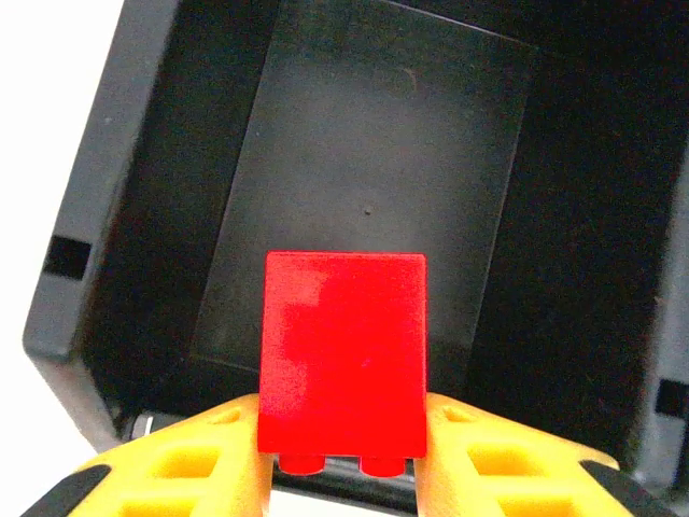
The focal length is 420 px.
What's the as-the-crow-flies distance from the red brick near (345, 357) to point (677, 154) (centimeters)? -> roughly 8.4 centimeters
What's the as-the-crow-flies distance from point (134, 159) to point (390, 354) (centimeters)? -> roughly 6.1 centimeters
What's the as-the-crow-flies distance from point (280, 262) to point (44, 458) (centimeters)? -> roughly 12.9 centimeters
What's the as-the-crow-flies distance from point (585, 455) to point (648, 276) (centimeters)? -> roughly 4.5 centimeters
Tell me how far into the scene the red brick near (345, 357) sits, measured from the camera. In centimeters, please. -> roughly 7.8 centimeters
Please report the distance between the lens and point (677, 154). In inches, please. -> roughly 3.6 inches
